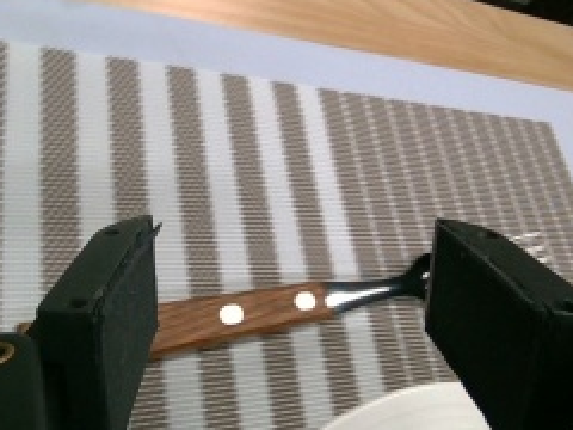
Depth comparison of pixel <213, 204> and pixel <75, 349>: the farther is pixel <213, 204>.
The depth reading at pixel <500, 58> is 34.4 cm.
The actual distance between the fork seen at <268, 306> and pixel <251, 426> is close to 3.7 cm.
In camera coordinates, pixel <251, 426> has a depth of 15.7 cm.
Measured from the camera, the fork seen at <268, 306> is 16.3 cm away.
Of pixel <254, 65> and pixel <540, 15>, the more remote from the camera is pixel <540, 15>.
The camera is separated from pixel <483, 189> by 25.0 cm.
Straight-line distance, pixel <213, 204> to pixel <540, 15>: 168.3 cm.
